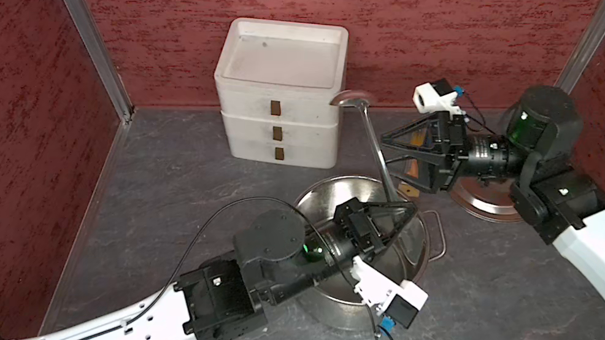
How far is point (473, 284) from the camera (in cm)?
92.4
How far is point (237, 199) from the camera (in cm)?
105.4
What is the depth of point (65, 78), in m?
0.99
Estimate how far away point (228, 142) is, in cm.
109.7
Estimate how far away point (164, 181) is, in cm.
108.5
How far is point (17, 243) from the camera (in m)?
0.83
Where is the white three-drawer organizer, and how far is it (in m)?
(278, 84), 0.943 m
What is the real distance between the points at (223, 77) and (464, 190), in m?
0.62
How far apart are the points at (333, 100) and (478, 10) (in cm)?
57.6
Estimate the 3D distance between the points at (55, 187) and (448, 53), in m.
0.96
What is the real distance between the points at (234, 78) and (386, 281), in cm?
60.7
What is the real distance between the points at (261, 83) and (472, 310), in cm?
63.4
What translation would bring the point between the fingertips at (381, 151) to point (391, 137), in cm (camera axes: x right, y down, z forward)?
0.7, -1.8, -3.2
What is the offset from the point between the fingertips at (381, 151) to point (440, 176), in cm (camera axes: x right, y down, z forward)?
7.1, 3.1, -1.8
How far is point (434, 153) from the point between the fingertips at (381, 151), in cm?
8.0
